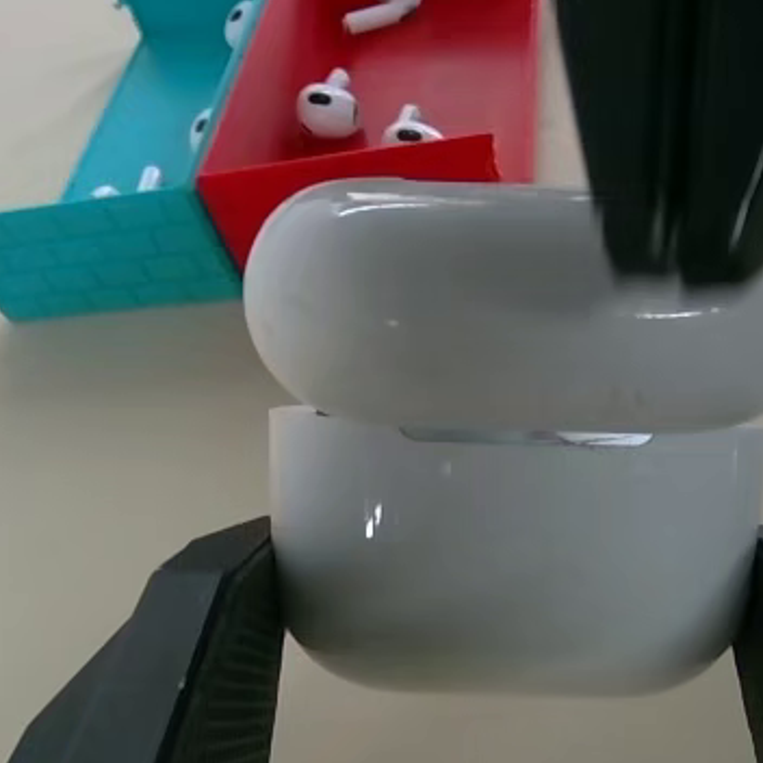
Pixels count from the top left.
Q: Let's figure out how wide the earbud at pixel (x=328, y=111) is.
A: 0.020 m
